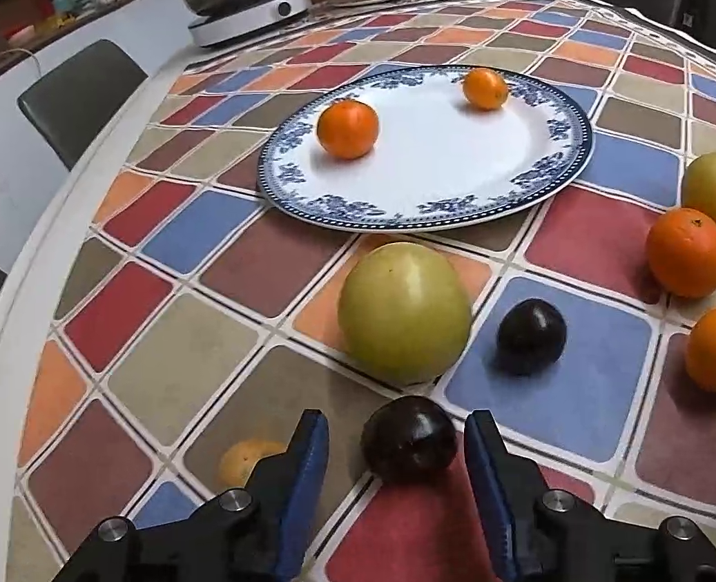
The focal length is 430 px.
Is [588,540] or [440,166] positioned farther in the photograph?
[440,166]

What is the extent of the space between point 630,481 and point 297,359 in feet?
0.449

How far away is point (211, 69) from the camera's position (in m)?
0.569

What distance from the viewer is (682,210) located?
0.462 feet

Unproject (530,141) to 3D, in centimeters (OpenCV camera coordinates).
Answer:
(10.6, -9.5, 23.9)

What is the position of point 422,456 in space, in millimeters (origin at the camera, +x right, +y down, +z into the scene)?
(18, 48, 115)

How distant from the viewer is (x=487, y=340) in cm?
16.0

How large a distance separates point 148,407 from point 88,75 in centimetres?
90.1

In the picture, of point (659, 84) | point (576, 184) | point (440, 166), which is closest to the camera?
point (576, 184)

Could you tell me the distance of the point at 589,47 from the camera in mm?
365

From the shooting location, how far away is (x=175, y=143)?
381 millimetres

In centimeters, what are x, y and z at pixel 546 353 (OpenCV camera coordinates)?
(6.5, 2.1, 13.5)

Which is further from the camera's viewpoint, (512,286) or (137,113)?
(137,113)

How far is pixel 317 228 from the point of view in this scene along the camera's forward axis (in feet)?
0.753

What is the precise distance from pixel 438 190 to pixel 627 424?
150 mm

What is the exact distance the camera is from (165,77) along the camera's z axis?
0.646 m

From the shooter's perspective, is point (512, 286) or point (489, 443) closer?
point (489, 443)

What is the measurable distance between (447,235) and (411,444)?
117 mm

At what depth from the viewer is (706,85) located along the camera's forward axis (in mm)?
283

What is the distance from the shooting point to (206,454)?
15.4 cm

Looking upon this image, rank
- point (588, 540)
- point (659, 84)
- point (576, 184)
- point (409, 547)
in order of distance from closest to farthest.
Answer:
point (588, 540)
point (409, 547)
point (576, 184)
point (659, 84)

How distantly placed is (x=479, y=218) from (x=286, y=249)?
10.1 centimetres

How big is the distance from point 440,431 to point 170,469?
0.371 feet
